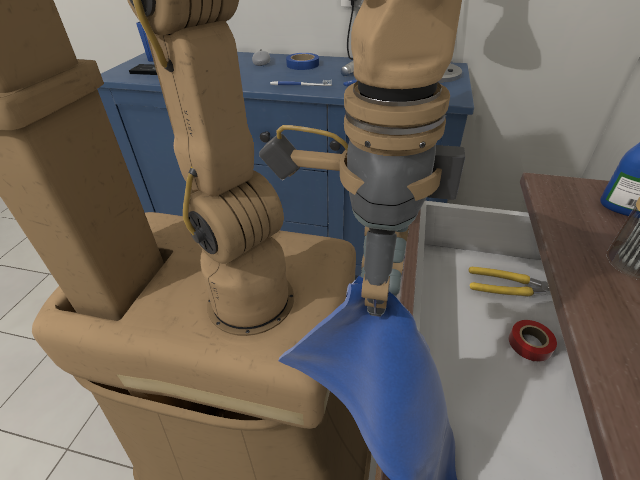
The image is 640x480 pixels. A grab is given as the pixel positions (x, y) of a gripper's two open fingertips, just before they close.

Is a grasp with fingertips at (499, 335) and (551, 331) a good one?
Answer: Yes

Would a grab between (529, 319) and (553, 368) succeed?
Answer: Yes

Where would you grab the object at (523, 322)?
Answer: [[503, 327], [559, 358]]

